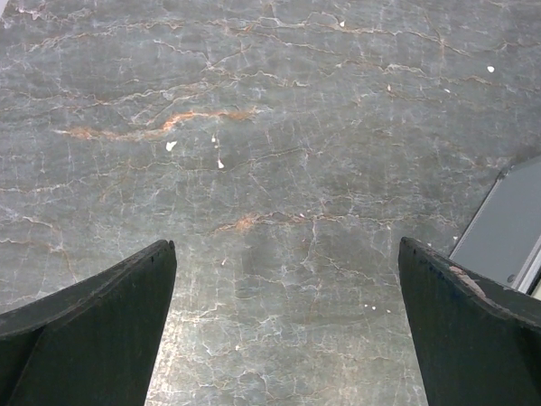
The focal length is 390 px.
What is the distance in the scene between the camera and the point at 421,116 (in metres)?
0.37

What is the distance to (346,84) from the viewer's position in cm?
37.1

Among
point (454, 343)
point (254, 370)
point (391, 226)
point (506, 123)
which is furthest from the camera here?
point (506, 123)

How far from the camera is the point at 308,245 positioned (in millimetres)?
344

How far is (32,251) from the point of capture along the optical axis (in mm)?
333

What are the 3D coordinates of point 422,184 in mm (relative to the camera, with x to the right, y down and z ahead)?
(142, -18, 358)

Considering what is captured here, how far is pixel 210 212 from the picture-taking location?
1.132 feet

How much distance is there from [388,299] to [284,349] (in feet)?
0.33

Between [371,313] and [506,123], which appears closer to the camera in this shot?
[371,313]

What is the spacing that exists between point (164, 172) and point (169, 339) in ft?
0.47

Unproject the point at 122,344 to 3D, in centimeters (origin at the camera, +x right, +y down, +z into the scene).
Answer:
(-3.8, 3.7, 10.3)

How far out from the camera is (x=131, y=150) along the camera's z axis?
0.35 metres

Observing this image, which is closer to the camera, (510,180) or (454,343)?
(454,343)

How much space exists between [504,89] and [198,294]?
1.169ft

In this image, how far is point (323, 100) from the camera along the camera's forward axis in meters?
0.37

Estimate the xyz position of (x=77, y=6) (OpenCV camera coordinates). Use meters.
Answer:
(-0.181, -0.184, 0.371)

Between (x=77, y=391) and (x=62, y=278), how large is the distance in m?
0.28

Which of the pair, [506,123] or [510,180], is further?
[506,123]

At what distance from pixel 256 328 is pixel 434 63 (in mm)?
305

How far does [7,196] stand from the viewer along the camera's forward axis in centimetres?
34.0

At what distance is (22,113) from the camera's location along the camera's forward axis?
0.35m

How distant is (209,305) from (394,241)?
172mm

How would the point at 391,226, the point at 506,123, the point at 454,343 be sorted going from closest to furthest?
the point at 454,343
the point at 391,226
the point at 506,123
